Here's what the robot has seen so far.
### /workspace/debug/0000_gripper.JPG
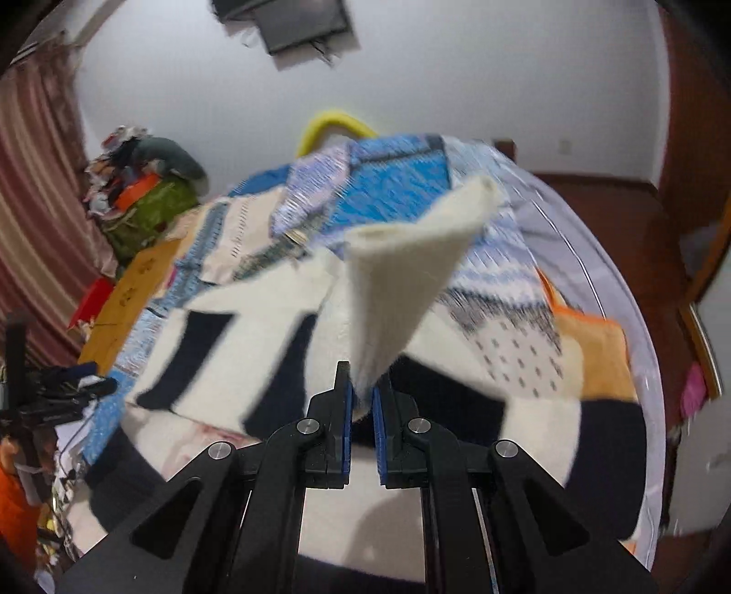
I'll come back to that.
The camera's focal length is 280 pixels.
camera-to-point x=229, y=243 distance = 61.7 cm
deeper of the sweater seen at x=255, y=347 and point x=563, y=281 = point x=563, y=281
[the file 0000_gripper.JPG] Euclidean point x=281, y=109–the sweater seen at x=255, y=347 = 139.7 cm
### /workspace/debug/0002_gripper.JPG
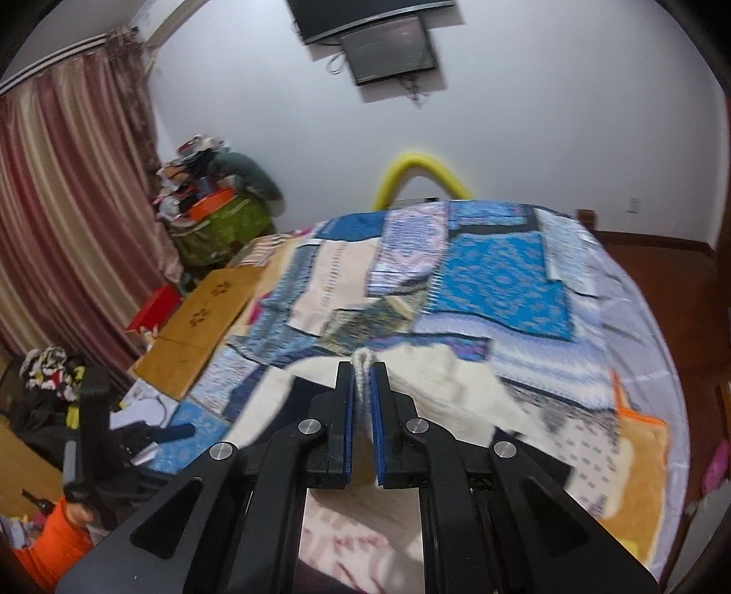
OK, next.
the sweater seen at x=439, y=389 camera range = 29.3 cm
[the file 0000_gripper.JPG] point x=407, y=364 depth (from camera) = 24.1 cm
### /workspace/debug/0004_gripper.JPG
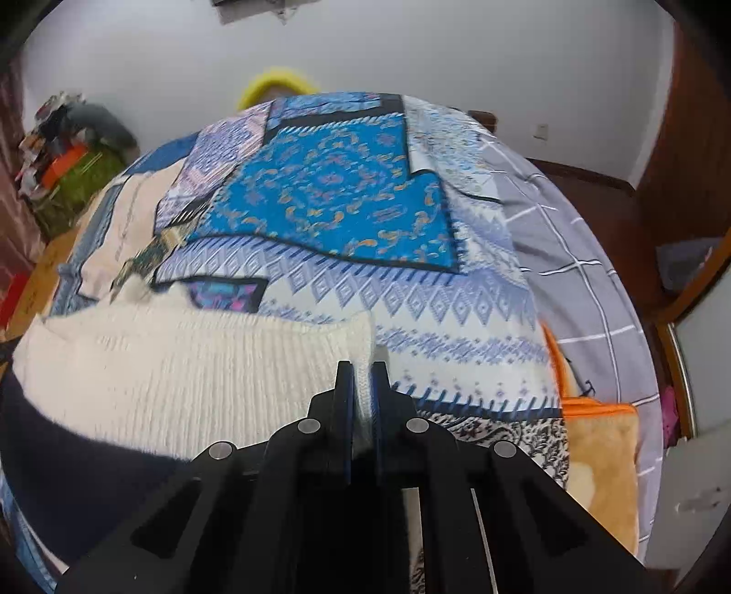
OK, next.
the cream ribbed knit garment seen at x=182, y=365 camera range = 11.7 cm
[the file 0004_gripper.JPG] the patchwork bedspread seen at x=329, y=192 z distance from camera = 27.9 cm
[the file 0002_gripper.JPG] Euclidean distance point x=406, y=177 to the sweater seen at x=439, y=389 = 129.7 cm
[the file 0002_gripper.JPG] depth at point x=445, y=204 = 66.3 cm
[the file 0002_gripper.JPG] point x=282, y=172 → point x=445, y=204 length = 123.5 cm
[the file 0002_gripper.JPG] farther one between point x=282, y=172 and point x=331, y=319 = point x=282, y=172
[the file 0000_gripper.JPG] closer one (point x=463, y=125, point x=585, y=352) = point x=585, y=352
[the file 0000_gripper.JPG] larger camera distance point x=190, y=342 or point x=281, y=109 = point x=281, y=109
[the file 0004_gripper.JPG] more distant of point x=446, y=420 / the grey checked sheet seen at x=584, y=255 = the grey checked sheet seen at x=584, y=255
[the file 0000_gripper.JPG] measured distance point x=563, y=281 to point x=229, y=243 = 67.9 cm
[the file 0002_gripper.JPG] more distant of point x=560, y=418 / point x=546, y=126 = point x=546, y=126
